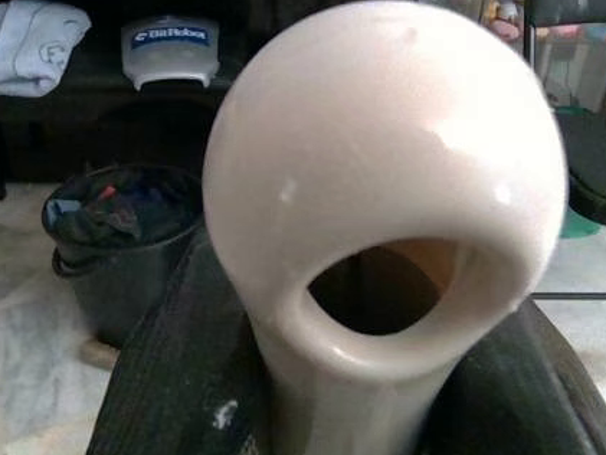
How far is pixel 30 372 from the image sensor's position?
1028mm

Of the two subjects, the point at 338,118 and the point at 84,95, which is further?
the point at 84,95

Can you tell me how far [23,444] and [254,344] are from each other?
101.1cm

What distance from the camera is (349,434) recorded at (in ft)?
0.223

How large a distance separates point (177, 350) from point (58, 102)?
3.484ft

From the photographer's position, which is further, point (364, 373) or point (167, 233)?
point (167, 233)

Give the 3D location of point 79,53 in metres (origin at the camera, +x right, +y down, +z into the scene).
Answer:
(-0.418, -0.324, 1.069)

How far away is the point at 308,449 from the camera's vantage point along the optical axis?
73mm

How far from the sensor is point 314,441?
7.1 cm

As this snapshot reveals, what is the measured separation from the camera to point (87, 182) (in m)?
1.037

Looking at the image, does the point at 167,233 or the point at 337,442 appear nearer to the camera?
the point at 337,442

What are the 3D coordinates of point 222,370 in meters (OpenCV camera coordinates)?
(-0.008, 0.015, 0.062)

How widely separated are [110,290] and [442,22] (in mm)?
976

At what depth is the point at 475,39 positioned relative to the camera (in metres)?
0.060

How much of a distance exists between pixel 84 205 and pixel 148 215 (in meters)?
0.116

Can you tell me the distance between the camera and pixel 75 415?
964 millimetres

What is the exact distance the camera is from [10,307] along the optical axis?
1.151 metres

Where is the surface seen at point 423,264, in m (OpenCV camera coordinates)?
(0.013, 0.004, 0.065)

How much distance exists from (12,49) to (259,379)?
1096 mm

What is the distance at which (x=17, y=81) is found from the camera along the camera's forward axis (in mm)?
972
